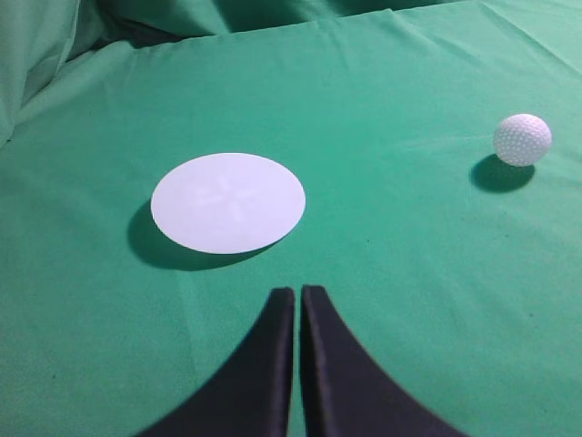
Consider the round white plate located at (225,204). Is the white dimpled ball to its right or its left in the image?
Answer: Right
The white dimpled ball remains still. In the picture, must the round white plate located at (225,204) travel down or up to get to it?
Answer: Up
